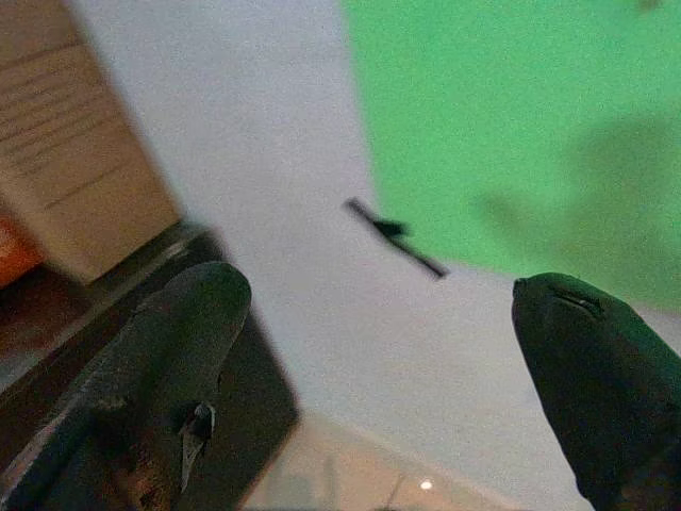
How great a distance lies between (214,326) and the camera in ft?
0.268

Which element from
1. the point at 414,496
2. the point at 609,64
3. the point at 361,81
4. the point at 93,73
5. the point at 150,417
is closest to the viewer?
the point at 150,417

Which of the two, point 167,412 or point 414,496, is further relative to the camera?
point 414,496

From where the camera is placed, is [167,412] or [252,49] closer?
[167,412]

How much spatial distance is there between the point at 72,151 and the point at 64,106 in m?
0.053

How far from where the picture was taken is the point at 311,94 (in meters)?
0.395

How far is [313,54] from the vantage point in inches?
14.47

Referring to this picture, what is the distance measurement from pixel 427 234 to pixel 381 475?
1.840ft

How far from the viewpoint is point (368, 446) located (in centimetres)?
82.0

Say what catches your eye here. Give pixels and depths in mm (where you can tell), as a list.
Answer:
- white wall (267,139)
- black bar (394,237): 454 mm

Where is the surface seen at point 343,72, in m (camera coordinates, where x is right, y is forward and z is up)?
(-0.001, 0.363, 0.153)

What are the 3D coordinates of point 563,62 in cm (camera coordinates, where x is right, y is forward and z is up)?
(13.8, 27.0, 12.1)

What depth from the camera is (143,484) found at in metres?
0.061

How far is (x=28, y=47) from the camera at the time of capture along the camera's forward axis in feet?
1.595

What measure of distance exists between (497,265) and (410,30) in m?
0.215

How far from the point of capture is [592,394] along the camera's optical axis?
7.1cm

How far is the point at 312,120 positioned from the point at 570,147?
22.8 centimetres

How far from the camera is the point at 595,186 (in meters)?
0.307
